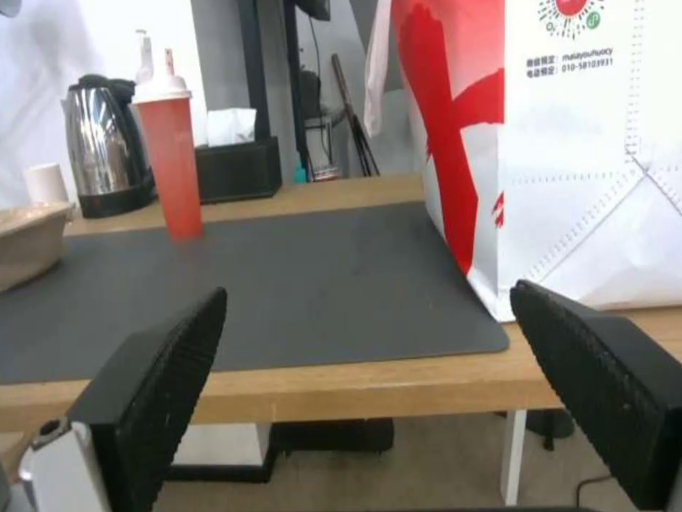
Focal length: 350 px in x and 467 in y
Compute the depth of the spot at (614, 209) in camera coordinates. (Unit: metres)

Its depth is about 0.281 metres.

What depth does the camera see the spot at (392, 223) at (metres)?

Its depth is about 0.576 metres.

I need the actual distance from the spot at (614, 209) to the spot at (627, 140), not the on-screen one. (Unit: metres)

Around 0.040 metres.

